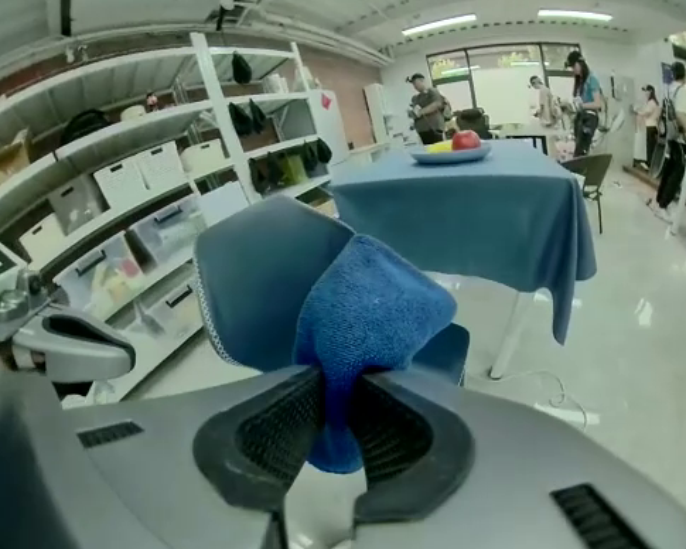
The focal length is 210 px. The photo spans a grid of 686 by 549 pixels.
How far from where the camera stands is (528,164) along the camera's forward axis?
13.37 inches

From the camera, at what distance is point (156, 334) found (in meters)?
0.974

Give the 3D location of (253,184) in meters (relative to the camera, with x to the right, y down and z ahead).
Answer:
(-0.639, -0.639, 1.379)

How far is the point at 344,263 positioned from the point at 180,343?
1512 millimetres

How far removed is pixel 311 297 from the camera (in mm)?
117

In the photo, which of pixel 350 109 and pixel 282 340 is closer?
pixel 282 340

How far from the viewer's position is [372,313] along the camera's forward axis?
107 mm

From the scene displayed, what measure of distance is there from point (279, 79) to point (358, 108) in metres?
2.365

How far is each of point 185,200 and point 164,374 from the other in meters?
1.117

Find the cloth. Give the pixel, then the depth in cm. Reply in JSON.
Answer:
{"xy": [369, 306], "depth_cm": 10.9}

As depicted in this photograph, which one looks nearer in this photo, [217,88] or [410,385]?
[410,385]

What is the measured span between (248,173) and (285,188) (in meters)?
0.414

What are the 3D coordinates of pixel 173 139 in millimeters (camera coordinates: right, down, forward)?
(-1360, -1062, 1237)

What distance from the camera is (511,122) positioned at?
2967 mm

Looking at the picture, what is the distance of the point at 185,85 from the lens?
115.1 centimetres

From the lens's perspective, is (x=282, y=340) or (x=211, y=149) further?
(x=211, y=149)

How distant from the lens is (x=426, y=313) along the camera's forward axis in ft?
0.375

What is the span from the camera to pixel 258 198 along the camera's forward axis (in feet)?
4.710
